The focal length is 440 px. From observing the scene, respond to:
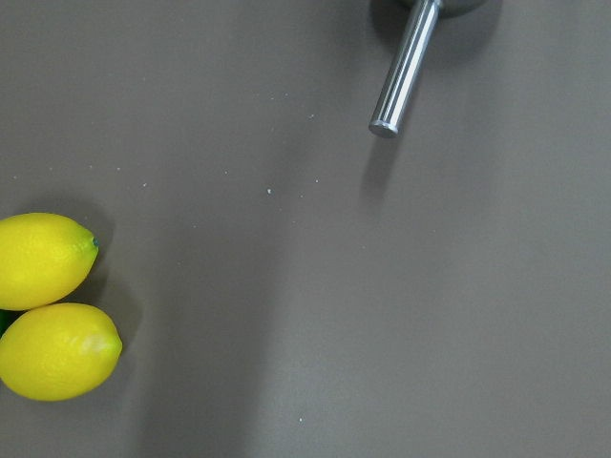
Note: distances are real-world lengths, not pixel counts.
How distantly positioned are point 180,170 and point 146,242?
0.063 metres

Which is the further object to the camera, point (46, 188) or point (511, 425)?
point (46, 188)

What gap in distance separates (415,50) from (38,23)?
296 millimetres

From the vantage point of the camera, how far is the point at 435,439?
1.085ft

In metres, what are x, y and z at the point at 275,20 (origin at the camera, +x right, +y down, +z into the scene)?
(-0.024, -0.159, 0.339)

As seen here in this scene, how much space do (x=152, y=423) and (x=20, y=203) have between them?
0.203 meters

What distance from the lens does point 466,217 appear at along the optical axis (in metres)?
0.330

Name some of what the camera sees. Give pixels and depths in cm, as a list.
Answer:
- lemons (42, 260): 29.6 cm

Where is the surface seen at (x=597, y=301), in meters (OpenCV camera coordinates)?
(0.214, 0.054, 0.324)

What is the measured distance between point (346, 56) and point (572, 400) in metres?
0.307

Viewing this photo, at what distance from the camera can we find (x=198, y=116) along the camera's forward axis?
34.2 centimetres

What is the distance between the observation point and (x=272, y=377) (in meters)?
0.338

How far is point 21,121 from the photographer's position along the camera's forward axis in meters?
0.351

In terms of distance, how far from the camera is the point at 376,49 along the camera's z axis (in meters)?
0.334

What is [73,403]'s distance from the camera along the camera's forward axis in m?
0.348

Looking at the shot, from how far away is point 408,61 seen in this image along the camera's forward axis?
0.282 meters
